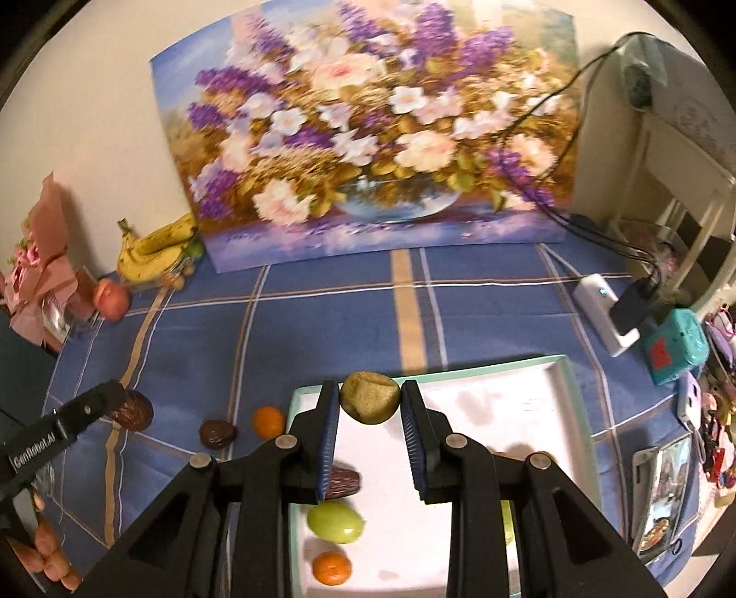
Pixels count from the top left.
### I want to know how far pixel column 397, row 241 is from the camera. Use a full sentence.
Measured from the camera, pixel column 397, row 241 is 39.6 cm away.

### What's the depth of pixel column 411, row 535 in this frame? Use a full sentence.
Along the camera's viewing axis, pixel column 411, row 535 is 19.7 cm out.

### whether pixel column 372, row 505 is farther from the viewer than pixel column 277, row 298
no

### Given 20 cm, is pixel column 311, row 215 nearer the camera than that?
no

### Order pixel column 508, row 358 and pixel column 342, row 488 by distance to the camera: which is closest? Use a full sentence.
In this photo, of pixel column 508, row 358 and pixel column 342, row 488, the one closer to the camera is pixel column 342, row 488.

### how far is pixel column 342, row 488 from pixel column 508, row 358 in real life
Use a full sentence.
The straight-line distance between pixel column 508, row 358 and pixel column 342, row 488 is 21.9 cm.

